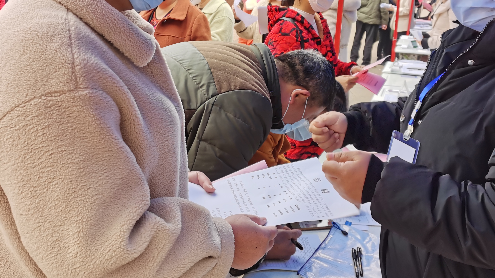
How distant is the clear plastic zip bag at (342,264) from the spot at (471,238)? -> ~37.6 cm
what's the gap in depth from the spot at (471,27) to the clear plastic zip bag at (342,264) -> ~13.6 cm
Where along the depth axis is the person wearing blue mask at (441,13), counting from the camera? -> ~339.4 cm
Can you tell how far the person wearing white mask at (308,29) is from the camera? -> ~193.8 cm
